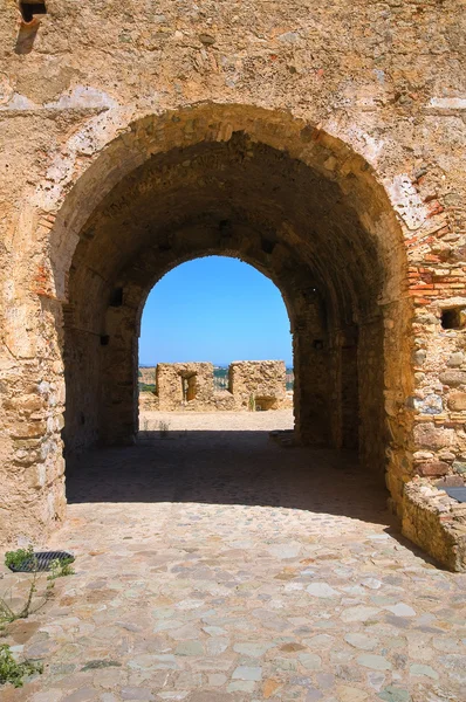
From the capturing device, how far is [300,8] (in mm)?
4906

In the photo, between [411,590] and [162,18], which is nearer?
[411,590]

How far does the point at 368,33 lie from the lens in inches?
194

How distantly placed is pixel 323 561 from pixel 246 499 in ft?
6.52

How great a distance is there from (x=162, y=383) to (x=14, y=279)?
46.9ft

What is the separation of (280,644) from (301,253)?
23.8 feet

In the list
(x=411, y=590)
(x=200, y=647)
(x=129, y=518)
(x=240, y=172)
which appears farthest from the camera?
(x=240, y=172)

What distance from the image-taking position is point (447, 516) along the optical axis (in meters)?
4.11

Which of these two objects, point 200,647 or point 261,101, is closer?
point 200,647

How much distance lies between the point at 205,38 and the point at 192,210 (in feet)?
13.6

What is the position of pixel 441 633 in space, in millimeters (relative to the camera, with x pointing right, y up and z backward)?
(1141, -1544, -3043)

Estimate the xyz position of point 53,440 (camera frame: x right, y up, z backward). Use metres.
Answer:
(-1.57, -0.78, -4.86)

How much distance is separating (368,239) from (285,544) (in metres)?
3.63

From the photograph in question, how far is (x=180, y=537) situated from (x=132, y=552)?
0.51 meters

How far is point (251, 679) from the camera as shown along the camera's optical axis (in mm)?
2633

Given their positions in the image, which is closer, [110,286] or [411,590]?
[411,590]

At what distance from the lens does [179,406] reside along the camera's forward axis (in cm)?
1878

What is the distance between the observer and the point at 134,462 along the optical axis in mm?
8336

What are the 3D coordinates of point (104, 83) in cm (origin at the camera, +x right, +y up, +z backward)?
(-109, 228, -475)

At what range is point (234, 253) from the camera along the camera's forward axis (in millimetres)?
10438

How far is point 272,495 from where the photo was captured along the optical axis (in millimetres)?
6199

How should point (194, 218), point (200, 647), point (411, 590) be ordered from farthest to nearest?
point (194, 218), point (411, 590), point (200, 647)

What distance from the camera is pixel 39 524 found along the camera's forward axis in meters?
4.51
